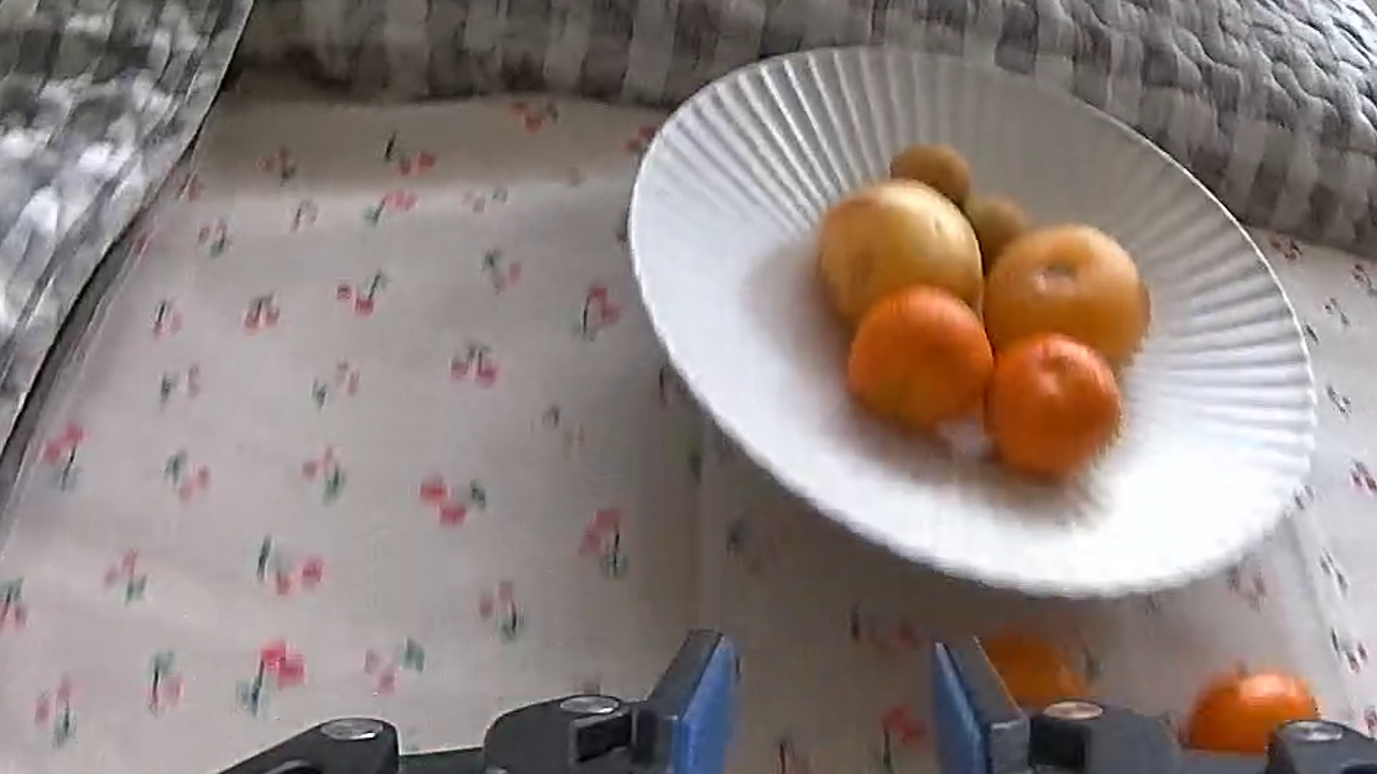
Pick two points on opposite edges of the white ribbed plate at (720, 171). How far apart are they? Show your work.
Actual size: about 21.0 cm
Edges: (654, 139), (1295, 505)
Size in pixels = sqrt((1295 - 654)^2 + (505 - 139)^2) = 738 px
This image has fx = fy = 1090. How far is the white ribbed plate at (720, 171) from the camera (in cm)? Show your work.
Distance = focal length * actual size / size in pixels = 1090 * 21.0 / 738 = 31.0 cm
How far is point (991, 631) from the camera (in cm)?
28.6
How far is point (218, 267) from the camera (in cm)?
29.0
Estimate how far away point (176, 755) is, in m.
0.21
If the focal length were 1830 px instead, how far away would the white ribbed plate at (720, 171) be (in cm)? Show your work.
Distance = focal length * actual size / size in pixels = 1830 * 21.0 / 738 = 52.1 cm
